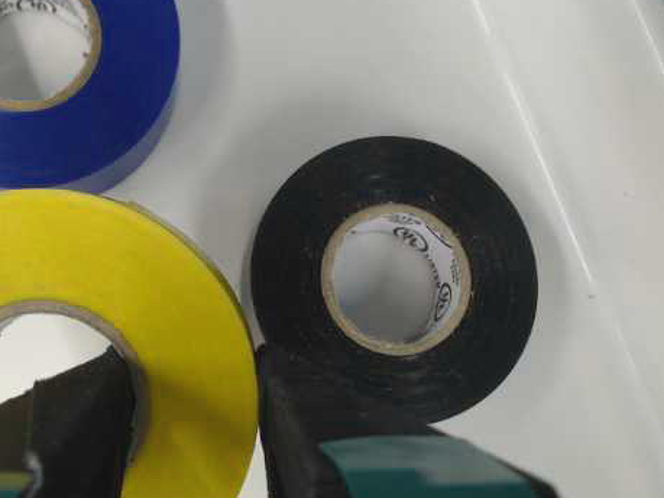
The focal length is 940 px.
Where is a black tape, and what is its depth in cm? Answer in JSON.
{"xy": [290, 269], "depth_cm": 22.1}
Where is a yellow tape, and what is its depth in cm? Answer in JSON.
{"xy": [188, 314], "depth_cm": 14.1}
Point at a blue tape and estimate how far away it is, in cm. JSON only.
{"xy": [128, 70], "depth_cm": 22.5}
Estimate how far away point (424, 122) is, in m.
0.25
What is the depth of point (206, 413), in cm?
14.5
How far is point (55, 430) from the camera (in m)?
0.11
